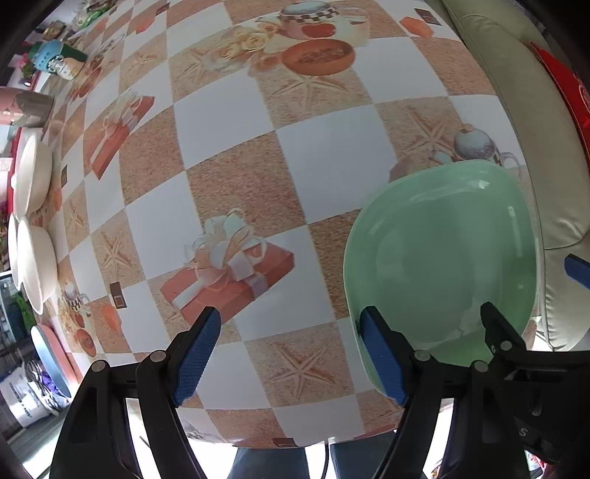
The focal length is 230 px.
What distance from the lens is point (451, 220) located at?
130mm

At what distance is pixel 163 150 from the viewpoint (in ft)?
0.503

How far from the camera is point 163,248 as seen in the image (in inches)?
6.48

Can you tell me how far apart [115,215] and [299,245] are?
0.176 metres

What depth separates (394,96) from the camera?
0.122 m

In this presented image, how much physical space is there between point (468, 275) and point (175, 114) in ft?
0.868

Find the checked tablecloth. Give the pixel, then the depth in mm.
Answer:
(228, 154), 147 mm

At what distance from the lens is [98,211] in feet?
0.564

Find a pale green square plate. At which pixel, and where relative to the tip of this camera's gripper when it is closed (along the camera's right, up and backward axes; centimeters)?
(442,254), offset (10.7, 3.2, -0.5)

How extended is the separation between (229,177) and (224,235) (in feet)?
0.133

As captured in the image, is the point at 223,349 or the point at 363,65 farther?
the point at 223,349

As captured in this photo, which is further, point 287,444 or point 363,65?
point 287,444

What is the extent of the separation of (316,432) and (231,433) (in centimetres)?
9.7

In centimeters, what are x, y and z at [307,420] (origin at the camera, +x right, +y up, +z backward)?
(1.6, -16.1, -17.3)

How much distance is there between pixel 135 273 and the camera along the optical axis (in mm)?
173

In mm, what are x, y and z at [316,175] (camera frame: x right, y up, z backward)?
(17, 48, -141)

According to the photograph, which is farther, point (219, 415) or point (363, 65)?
point (219, 415)

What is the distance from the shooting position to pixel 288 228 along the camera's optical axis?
15.0 centimetres

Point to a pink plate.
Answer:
(48,361)

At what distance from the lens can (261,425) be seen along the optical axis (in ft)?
0.594
